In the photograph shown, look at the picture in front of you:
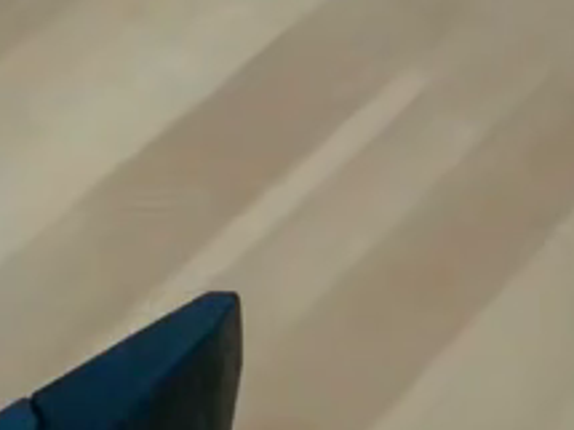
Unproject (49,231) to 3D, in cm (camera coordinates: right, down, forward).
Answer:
(-9.0, 0.6, 34.3)

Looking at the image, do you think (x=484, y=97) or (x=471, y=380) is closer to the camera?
(x=471, y=380)

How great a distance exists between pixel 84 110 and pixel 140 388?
0.960 feet

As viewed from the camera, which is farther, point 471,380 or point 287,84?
point 287,84

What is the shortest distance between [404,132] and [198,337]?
28.2 cm

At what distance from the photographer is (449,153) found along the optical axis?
14.23 inches

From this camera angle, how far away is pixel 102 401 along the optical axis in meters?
0.077

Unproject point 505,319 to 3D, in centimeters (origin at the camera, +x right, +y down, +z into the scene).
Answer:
(8.8, 4.2, 34.1)

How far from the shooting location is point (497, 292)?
0.345 metres

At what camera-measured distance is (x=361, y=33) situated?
37.5cm

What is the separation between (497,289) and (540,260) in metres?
0.023

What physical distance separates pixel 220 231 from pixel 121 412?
0.893 feet

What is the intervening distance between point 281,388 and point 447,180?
10.9cm

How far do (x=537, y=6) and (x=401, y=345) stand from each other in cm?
16.9

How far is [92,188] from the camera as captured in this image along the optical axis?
349 mm

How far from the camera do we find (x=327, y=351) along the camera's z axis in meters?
0.334

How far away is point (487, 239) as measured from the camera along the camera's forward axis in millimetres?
351

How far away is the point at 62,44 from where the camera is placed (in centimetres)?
36.6

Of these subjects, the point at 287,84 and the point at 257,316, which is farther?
the point at 287,84

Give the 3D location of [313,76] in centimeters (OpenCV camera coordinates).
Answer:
(1.2, -5.9, 36.8)

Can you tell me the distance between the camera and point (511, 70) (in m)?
0.374
